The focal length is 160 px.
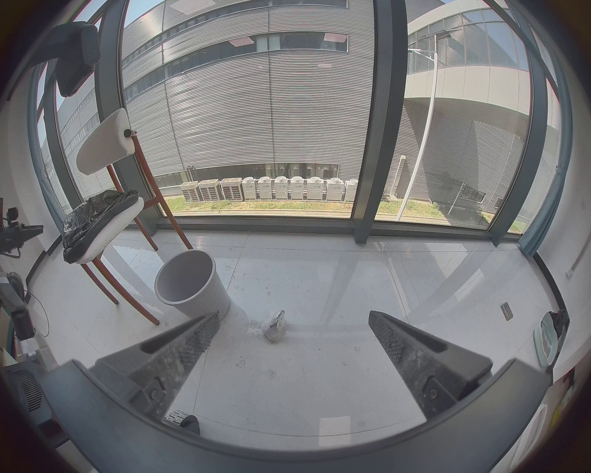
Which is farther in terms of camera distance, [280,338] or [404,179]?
[404,179]

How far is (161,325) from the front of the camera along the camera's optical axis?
1.693 ft

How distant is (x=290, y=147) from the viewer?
743 mm

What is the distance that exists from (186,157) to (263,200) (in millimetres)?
545

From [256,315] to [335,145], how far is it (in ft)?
2.811

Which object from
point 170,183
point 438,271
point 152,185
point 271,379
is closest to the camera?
point 271,379

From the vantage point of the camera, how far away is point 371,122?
0.609 meters

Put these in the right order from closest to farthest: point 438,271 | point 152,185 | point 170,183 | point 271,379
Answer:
point 271,379 → point 152,185 → point 438,271 → point 170,183

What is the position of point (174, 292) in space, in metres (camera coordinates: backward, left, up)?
(-0.497, 0.453, -0.209)

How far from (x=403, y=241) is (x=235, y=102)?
4.065 feet

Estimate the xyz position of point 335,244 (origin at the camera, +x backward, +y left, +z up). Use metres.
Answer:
(-0.896, -0.237, -0.045)

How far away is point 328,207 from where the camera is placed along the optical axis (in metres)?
0.951

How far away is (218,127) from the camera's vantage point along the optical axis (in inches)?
26.76

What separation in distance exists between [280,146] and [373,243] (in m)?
0.755

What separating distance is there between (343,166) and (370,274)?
0.571m

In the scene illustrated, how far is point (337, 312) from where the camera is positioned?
60.3 cm

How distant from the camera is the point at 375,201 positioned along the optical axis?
71.7 centimetres

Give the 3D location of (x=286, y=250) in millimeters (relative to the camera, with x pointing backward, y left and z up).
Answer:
(-866, 42, -73)

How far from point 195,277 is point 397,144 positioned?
115.1 centimetres

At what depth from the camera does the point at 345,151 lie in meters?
0.734

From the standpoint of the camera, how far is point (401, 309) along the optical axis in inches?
23.16

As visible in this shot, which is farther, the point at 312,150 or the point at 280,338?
the point at 312,150

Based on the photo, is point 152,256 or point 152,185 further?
point 152,256
